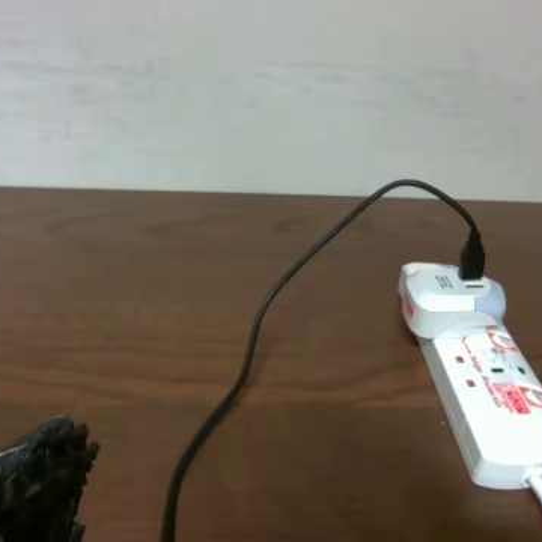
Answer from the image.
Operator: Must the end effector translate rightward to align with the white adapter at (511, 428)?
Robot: yes
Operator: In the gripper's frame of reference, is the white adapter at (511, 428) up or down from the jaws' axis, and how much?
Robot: Shift 0.127 m down.
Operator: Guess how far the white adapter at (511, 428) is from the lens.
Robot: It's roughly 0.278 m from the lens.
